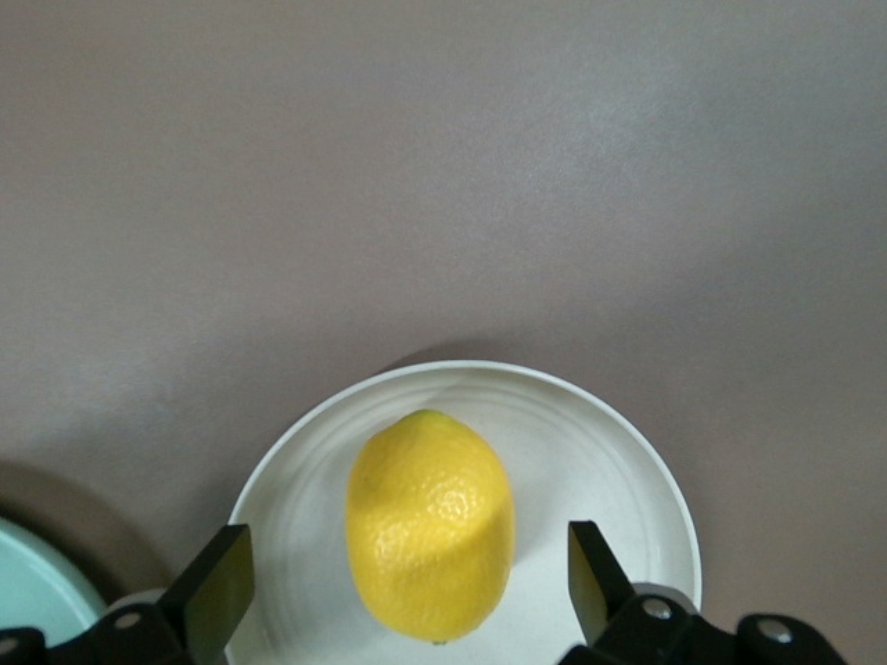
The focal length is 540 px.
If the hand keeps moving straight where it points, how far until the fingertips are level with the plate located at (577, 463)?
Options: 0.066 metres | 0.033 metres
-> 0.066 metres
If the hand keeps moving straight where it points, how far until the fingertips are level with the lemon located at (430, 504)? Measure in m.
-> 0.015 metres
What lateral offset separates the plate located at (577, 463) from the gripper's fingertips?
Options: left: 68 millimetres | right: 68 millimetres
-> right: 68 millimetres
